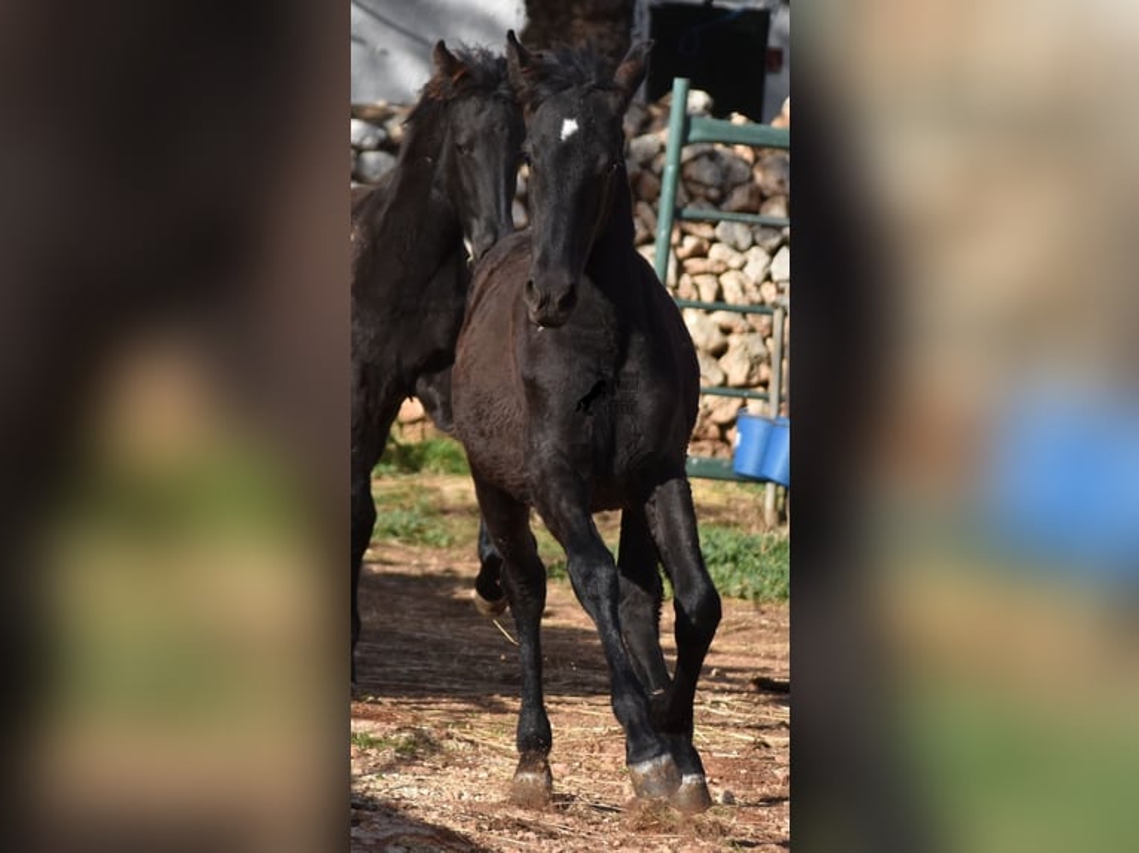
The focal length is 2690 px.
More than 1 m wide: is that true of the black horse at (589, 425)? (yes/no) No.
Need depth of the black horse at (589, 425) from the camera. Around 471.8 cm.
